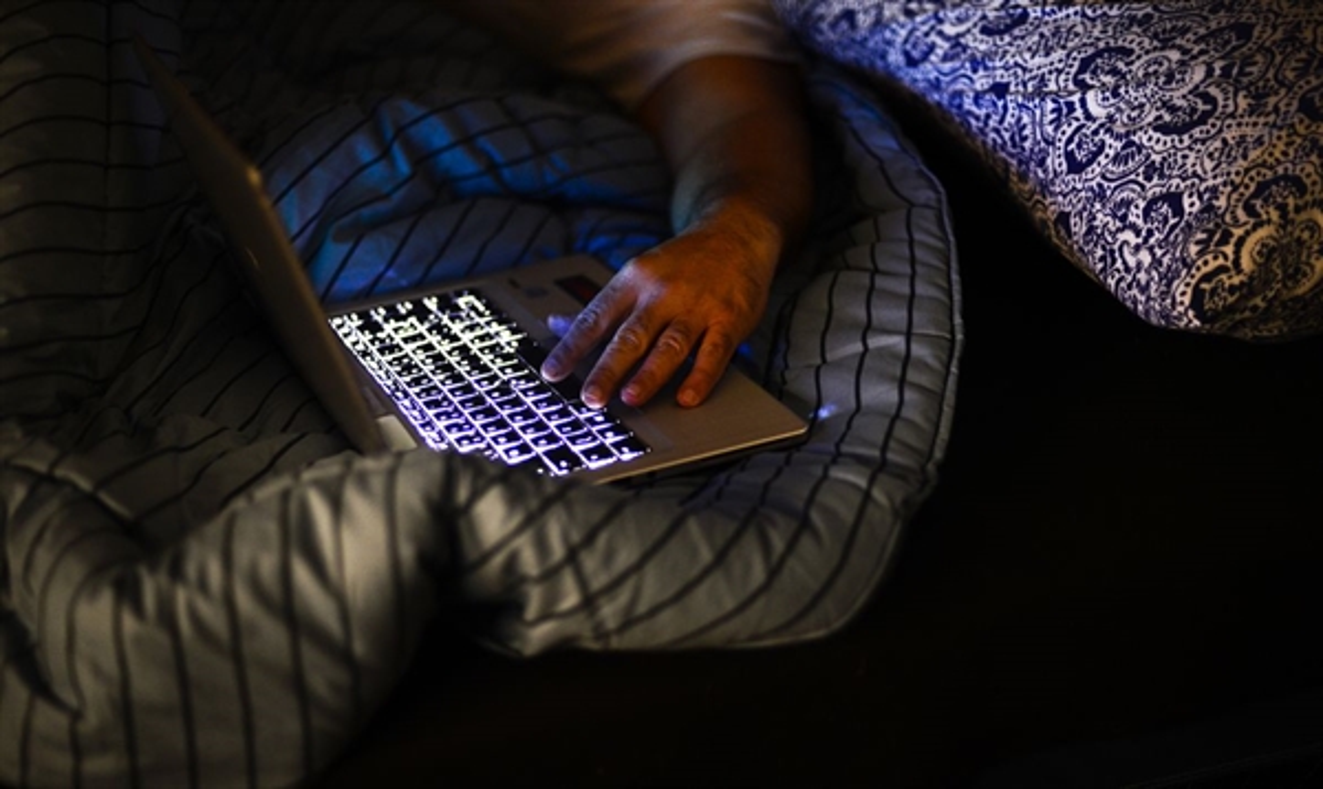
Relative to the camera, the backlit keyboard at pixel (481, 384) sits at a depth of 1070mm.
Straight-line distance, the backlit keyboard at pixel (481, 384) to the laptop at pixel (459, 349): 44mm.
Looking through the camera, the laptop at pixel (459, 349) is about 1108mm away.
